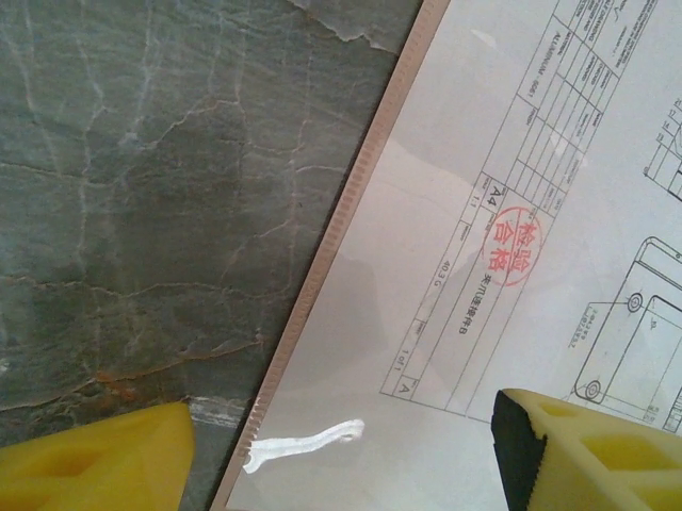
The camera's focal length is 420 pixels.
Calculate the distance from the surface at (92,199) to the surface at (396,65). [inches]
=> 3.1 in
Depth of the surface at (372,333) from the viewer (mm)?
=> 118 mm
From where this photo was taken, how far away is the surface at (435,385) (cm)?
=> 12.9 cm
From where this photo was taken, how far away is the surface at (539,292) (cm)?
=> 13.6 cm
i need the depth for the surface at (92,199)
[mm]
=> 89 mm
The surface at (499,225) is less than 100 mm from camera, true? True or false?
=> False
